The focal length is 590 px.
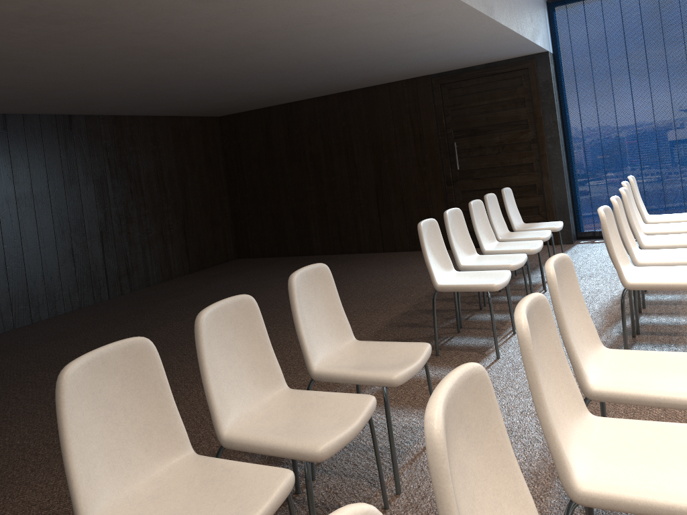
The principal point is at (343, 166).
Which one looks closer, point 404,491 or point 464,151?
point 404,491

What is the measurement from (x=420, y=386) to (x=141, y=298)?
16.6ft

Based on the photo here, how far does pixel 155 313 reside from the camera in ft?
21.4

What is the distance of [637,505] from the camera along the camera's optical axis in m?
1.43

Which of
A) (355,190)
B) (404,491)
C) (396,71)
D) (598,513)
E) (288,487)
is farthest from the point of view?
(355,190)

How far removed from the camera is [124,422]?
6.06 ft

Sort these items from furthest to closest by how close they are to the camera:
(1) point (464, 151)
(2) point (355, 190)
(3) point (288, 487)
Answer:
(2) point (355, 190) > (1) point (464, 151) > (3) point (288, 487)

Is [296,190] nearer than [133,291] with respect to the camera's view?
No

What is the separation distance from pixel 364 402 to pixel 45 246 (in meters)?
6.11

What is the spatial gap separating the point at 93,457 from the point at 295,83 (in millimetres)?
5993

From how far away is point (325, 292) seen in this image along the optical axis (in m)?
2.94

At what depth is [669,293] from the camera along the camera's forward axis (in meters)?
4.75

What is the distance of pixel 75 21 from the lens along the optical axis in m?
3.65

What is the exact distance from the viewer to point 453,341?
13.9 ft

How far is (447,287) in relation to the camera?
3955 millimetres

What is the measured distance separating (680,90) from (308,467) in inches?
266

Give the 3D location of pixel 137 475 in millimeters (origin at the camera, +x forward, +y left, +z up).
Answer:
(1810, 633, -952)

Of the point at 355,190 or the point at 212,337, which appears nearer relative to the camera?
the point at 212,337

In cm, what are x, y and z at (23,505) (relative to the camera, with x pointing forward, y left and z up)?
(271, 147, -156)

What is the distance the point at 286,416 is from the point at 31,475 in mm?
1695

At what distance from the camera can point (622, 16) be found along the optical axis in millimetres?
7167

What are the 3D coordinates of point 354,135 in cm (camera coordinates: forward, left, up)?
(881, -17, 47)

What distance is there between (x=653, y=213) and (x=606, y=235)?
4.28m
